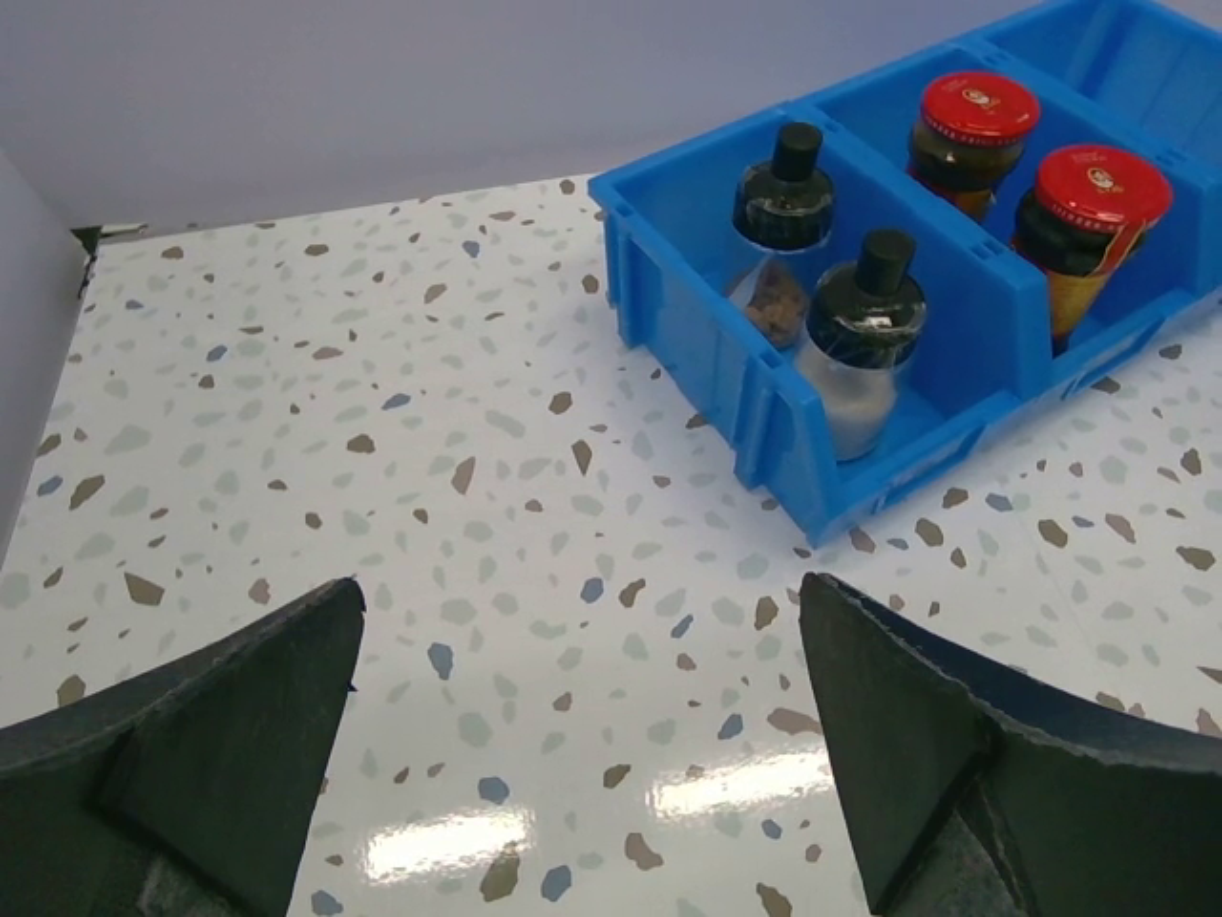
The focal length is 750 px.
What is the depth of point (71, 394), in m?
0.51
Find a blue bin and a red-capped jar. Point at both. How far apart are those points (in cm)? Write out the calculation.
Blue bin: pixel (1110, 65), depth ≈ 57.5 cm
Red-capped jar: pixel (978, 115), depth ≈ 42.0 cm
Offset across the image ≈ 21.0 cm
Depth offset = 57.5 − 42.0 = 15.5 cm
Straight-line distance = √(offset across the image² + depth offset²) = √(21.0² + 15.5²) = 26.1 cm
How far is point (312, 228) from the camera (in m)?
0.60
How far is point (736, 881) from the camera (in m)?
0.34
